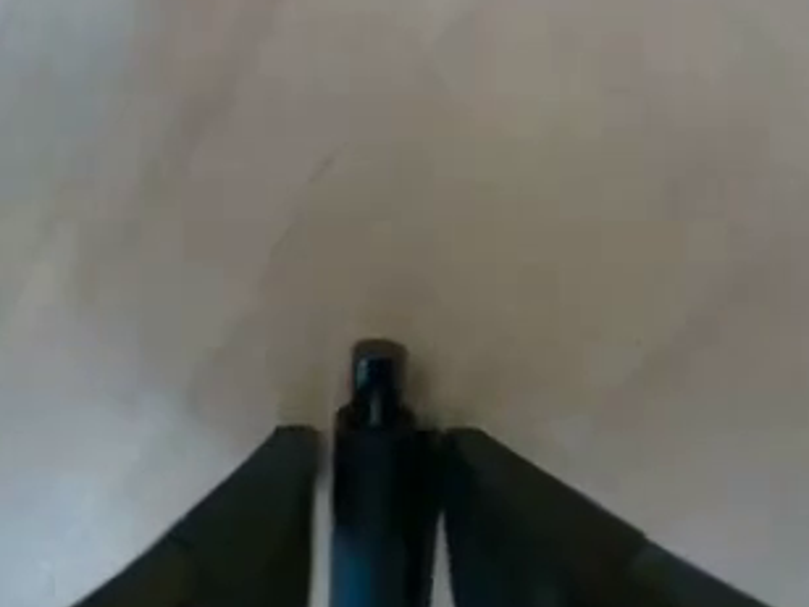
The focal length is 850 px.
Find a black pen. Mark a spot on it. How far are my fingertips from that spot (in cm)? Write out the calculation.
Where the fingertips would meet: pixel (392, 472), depth: about 11.0 cm
Black pen: pixel (369, 497), depth: about 10.7 cm
Forward = object depth - fingertip depth = 10.7 - 11.0 = -0.3 cm
Right of the fingertips: about -0.3 cm
Down from the fingertips: about 0.3 cm
Distance = sqrt(forward^2 + right^2 + down^2) = sqrt((-0.3)^2 + (-0.3)^2 + 0.3^2) = 0.5 cm
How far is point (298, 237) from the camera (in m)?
0.106
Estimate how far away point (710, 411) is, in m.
0.115
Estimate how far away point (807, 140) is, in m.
0.100
